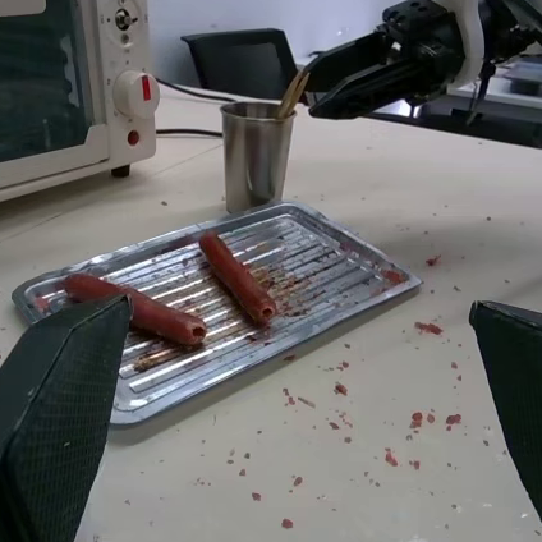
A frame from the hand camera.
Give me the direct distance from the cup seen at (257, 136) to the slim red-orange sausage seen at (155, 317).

7.2in

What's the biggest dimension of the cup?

3.2in

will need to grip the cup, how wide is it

2.0in

